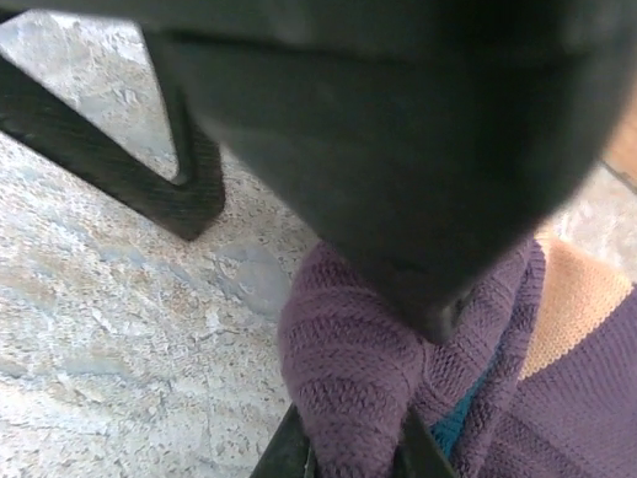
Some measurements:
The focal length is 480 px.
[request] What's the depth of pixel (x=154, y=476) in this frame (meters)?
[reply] 0.098 meters
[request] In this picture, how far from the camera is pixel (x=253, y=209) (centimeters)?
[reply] 13.4 centimeters
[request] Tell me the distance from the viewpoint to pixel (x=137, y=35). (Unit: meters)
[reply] 0.157 meters
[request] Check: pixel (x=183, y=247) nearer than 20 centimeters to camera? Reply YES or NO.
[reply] YES
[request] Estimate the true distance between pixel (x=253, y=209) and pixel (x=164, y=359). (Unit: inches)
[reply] 1.8 inches
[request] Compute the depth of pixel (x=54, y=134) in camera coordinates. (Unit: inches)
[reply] 3.5 inches
